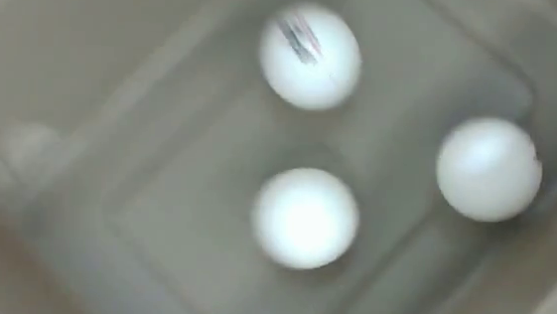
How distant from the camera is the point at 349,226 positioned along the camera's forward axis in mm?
329

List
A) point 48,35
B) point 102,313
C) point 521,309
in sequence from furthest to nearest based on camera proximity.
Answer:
point 102,313 > point 48,35 > point 521,309

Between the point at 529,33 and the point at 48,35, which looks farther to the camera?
the point at 529,33

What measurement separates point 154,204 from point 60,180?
41 mm

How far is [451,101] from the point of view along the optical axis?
37.6 centimetres

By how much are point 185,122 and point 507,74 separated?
0.446ft

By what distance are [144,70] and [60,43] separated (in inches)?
2.26

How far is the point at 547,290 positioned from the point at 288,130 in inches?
5.18

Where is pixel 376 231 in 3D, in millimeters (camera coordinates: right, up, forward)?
(40, -30, 361)

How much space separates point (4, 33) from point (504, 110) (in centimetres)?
20.1

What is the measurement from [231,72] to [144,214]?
2.78 inches

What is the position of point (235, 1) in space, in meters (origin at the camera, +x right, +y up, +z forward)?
(-0.018, 0.067, 0.388)

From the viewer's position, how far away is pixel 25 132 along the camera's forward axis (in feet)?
1.14

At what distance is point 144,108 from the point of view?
0.38 metres

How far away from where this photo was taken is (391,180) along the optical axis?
0.37 meters

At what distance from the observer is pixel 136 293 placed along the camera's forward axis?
35.6 cm

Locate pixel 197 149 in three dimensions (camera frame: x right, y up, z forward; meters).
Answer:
(-0.034, 0.003, 0.371)

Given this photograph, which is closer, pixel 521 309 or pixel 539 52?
pixel 521 309

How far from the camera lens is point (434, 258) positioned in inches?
14.08

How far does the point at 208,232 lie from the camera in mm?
362

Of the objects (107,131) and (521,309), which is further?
(107,131)

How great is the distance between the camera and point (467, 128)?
343 mm

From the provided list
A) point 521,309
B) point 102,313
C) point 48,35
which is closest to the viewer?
point 521,309
